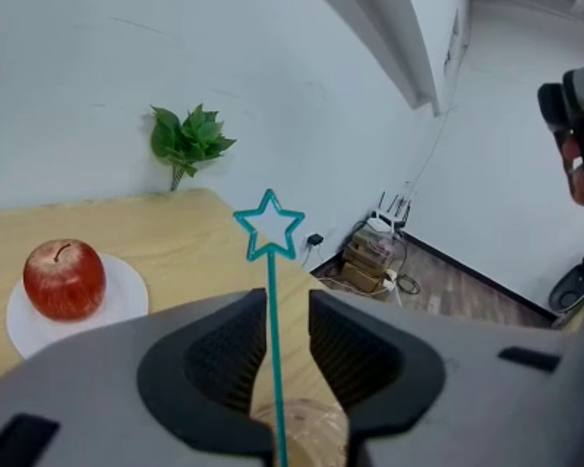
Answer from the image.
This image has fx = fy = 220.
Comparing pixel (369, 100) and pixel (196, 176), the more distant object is pixel (369, 100).
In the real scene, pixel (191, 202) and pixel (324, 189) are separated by 0.686 meters, point to point.
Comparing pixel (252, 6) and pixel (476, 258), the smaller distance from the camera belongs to pixel (252, 6).
